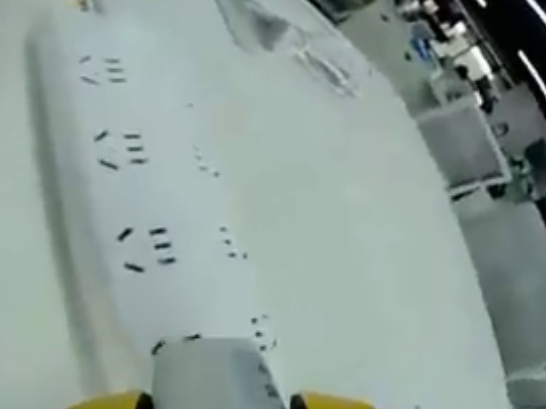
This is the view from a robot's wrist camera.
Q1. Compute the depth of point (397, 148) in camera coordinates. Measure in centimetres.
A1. approx. 72.5 cm

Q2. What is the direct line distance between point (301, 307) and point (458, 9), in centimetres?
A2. approx. 509.2 cm

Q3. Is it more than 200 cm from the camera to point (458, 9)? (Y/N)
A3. Y

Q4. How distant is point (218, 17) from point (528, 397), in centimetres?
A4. approx. 170.4 cm

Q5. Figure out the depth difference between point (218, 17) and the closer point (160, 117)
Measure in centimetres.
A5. approx. 17.9 cm

